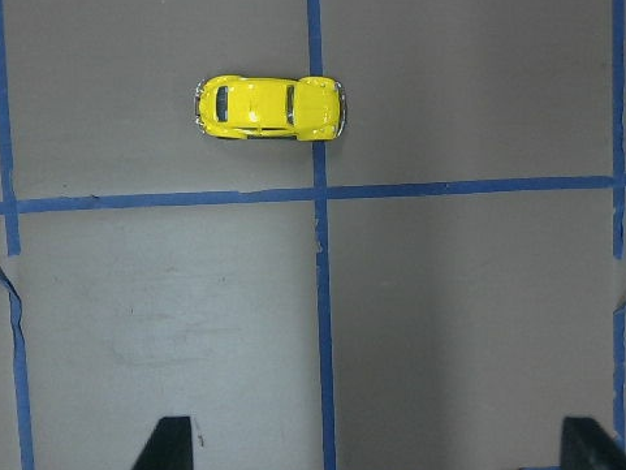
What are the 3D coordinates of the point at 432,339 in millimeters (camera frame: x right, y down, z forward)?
(97, 84, 488)

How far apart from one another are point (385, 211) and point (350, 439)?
18.7cm

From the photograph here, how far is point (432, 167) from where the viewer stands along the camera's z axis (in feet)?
1.55

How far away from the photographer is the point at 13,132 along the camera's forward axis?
464 millimetres

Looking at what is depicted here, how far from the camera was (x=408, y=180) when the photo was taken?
1.556 feet

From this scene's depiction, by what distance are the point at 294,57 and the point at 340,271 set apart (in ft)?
0.56

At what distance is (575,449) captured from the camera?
5.40 inches

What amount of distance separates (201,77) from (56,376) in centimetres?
26.2

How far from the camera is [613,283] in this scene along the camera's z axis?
0.49 metres

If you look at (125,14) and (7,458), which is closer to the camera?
(125,14)

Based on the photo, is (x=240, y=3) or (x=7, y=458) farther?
(x=7, y=458)

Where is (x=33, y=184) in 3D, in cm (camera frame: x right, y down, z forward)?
(-21.6, -3.9, 46.9)

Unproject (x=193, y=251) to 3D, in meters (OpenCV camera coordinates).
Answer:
(-0.094, 0.013, 0.477)

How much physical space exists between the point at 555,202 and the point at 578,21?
144 millimetres

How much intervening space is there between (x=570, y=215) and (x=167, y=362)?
0.34 metres

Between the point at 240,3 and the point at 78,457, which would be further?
the point at 78,457

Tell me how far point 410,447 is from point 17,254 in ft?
1.14

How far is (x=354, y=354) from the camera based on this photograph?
488mm

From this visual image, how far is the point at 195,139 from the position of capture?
468mm

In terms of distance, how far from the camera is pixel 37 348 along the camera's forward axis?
0.48m

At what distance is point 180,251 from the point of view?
18.76 inches
